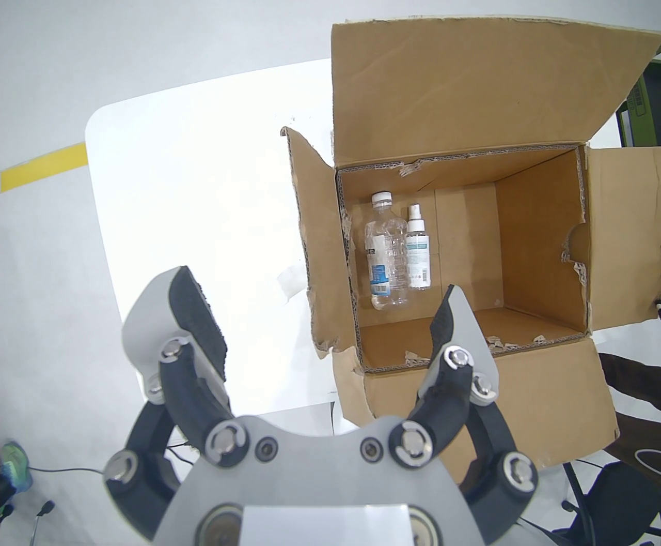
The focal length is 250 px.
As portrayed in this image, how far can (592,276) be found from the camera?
284 millimetres

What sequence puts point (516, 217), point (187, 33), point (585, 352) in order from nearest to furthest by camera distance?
point (585, 352)
point (516, 217)
point (187, 33)

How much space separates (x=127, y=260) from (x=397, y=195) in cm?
48.7

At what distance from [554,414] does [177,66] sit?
58.54 inches

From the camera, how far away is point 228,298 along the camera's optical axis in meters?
0.432

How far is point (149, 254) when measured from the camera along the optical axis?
1.387 feet

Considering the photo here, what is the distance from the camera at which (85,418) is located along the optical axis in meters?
1.051

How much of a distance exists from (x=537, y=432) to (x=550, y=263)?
228 millimetres

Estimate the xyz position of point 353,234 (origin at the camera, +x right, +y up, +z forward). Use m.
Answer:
(0.055, 0.070, 0.425)

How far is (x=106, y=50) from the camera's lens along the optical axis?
92.4cm

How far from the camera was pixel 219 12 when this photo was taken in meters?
0.930

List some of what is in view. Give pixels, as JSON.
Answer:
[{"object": "box", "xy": [465, 94]}, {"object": "water bottle", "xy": [386, 257]}]

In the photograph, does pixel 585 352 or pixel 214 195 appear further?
pixel 214 195

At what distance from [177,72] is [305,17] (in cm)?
57.3

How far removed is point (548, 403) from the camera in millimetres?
259

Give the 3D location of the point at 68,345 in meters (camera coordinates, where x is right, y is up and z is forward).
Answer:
(-1.134, -0.313, 1.031)

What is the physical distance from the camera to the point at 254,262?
1.406ft

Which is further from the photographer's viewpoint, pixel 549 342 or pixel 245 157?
pixel 245 157
